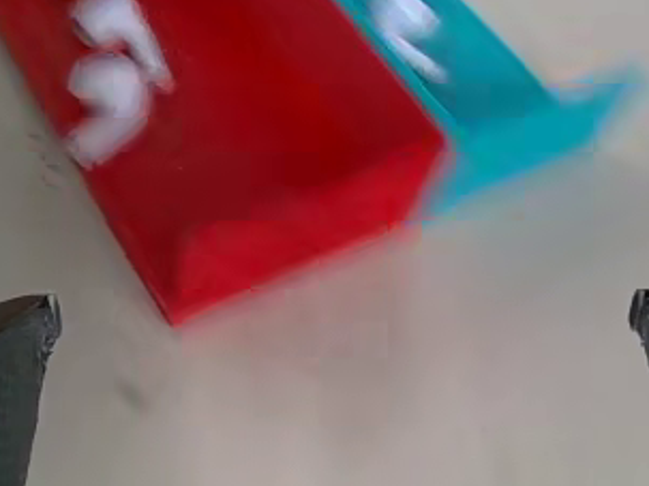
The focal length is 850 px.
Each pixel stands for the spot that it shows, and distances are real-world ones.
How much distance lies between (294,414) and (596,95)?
0.136 metres

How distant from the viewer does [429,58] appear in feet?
0.963

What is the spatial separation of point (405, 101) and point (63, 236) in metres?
0.101

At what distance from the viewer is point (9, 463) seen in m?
0.085

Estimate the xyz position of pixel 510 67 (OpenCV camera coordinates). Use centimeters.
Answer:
(6.6, -6.2, 30.2)

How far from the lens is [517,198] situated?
0.909ft

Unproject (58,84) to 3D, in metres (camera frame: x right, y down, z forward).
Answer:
(-0.080, -0.048, 0.254)

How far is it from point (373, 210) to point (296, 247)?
2.5 cm

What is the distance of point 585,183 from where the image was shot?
0.290m

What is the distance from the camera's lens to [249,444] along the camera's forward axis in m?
0.211

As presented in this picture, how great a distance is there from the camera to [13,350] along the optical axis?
0.088 m

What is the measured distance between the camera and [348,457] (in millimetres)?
213

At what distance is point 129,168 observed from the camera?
0.802ft

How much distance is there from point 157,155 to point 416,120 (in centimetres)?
7.7

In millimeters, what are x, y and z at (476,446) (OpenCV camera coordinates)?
(39, 52, 218)

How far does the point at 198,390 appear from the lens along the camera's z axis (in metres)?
0.217
